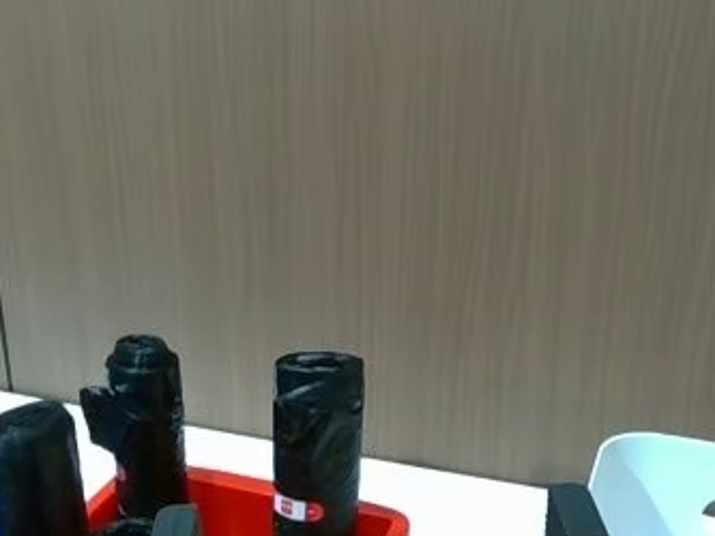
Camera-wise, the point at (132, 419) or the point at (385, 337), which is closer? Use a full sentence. Of the point at (132, 419) and the point at (385, 337), the shallower in depth is the point at (132, 419).
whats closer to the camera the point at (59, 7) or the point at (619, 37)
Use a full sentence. From the camera's viewpoint, the closer of the point at (59, 7) and the point at (619, 37) is the point at (619, 37).
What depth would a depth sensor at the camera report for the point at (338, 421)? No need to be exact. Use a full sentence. Along the camera's viewing axis, the point at (338, 421) is 42 centimetres out.
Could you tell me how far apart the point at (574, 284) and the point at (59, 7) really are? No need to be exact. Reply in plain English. Straight-line distance, the point at (574, 284) to the point at (59, 7): 42 centimetres.
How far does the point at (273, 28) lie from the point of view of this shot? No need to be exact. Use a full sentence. Relative to the camera, the point at (273, 28) sits at a depth of 57 centimetres.
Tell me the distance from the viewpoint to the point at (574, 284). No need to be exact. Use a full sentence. The camera is separated from the point at (574, 284) by 57 centimetres.
